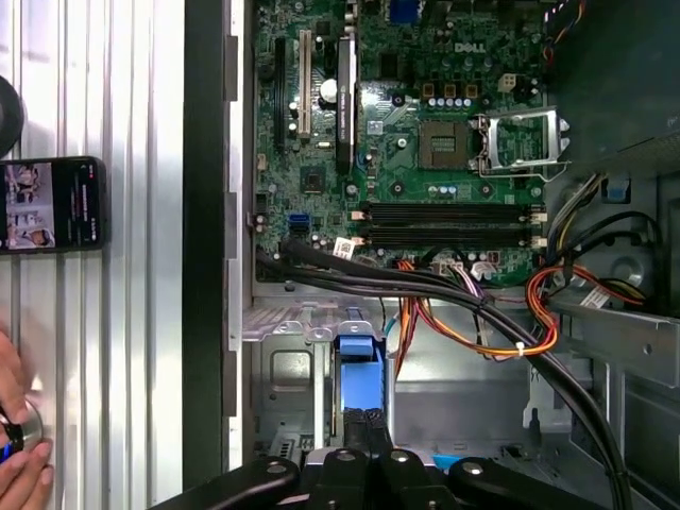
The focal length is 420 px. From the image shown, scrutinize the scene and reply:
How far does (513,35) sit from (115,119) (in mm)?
354

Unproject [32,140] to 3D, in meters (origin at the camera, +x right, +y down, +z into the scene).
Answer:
(-0.270, -0.104, 0.365)

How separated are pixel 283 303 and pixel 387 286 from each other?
111 millimetres

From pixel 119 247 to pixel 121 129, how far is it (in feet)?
0.341

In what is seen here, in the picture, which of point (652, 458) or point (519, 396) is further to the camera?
point (519, 396)

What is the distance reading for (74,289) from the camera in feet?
1.207

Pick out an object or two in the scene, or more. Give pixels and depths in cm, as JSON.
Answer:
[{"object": "phone", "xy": [53, 205], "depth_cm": 35.4}, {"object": "motherboard", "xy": [425, 175], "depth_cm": 35.5}]

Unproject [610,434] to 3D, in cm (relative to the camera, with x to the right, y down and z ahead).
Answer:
(15.8, 10.2, 24.3)

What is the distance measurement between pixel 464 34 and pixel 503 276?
0.686ft

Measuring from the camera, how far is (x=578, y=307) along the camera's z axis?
29.7 cm

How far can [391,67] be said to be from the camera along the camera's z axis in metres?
0.355

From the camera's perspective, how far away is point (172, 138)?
369 millimetres

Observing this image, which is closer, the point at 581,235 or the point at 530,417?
the point at 530,417

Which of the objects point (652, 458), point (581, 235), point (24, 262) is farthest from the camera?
point (24, 262)

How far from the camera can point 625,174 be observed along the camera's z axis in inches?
13.97

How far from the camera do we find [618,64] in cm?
27.3

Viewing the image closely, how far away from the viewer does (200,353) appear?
0.196 meters

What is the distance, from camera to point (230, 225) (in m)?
0.200
